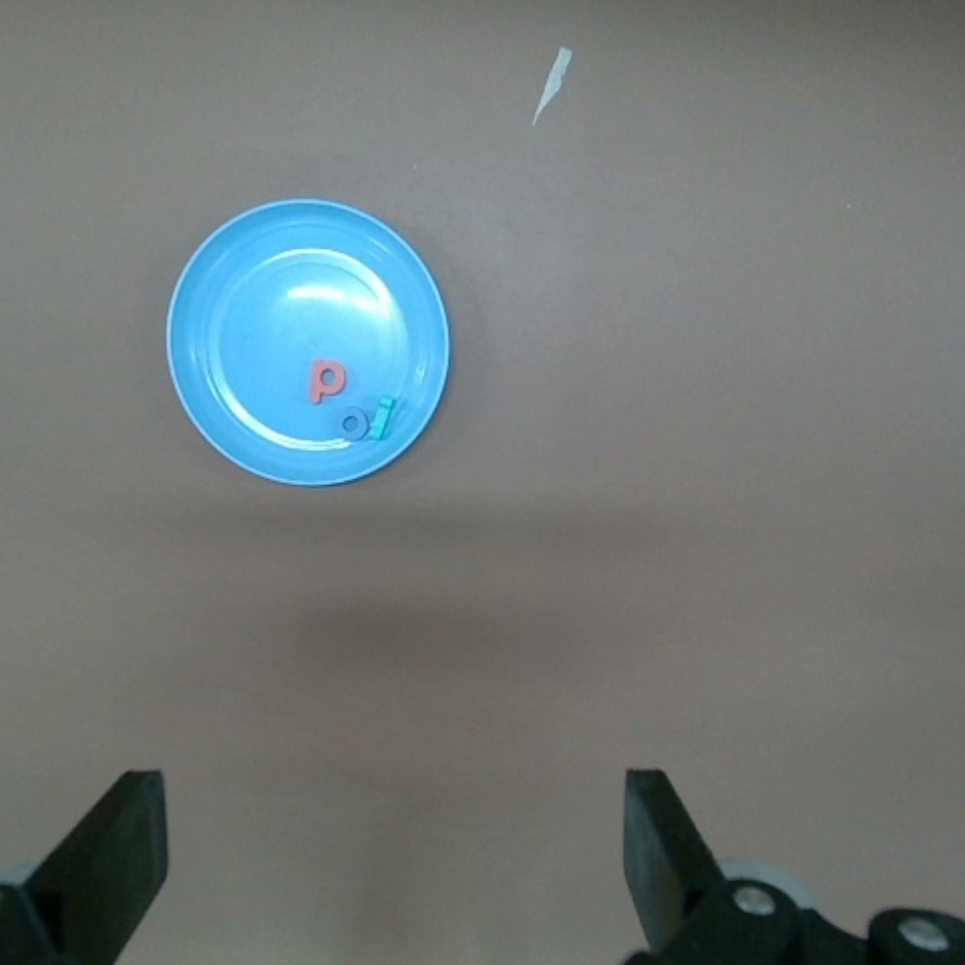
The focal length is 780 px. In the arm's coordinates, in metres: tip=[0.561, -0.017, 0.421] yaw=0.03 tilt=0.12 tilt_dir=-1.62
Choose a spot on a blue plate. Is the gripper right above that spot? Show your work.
Blue plate: pixel (308, 330)
Spot straight below the gripper: (437, 457)
Error right in the image ~ -0.091 m
Error up in the image ~ 0.096 m
Image right, in the arm's axes = (cos(yaw), sin(yaw)) = (cos(0.03), sin(0.03)) = (1.000, 0.030)
Image up, in the arm's axes = (-sin(yaw), cos(yaw)) = (-0.030, 1.000)
Move = error right * image right + error up * image up = -0.091 * (1.000, 0.030) + 0.096 * (-0.030, 1.000) = (-0.094, 0.093) m
Target = tip + move = (0.561, -0.017) + (-0.094, 0.093) = (0.467, 0.076) m
Length of the move = sqrt((-0.094)**2 + 0.093**2) = 0.132 m
Lined up (within 0.02 m)? 0.132 >= 0.02, so no
